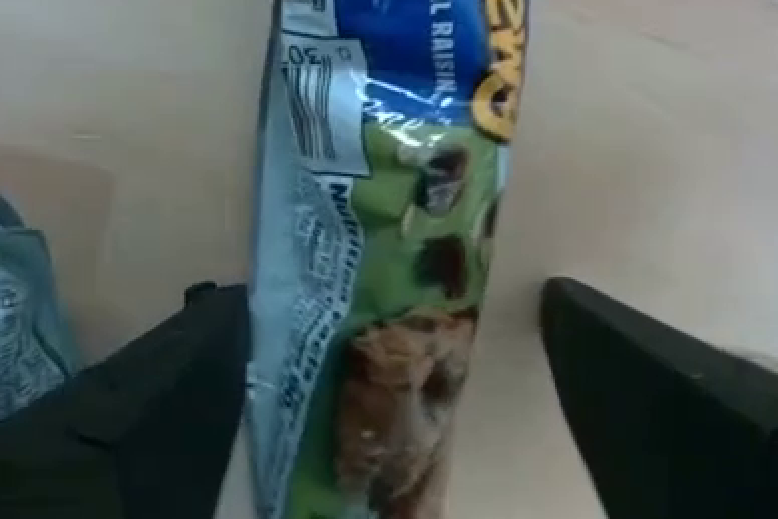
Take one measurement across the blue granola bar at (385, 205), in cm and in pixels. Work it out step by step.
True size: about 3.4 cm
Edge pixels: (255, 193), (499, 216)
Size in the image = sqrt((499 - 255)^2 + (216 - 193)^2) = 245 px
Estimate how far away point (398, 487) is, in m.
0.091
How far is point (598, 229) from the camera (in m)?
0.107
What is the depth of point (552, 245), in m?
0.107
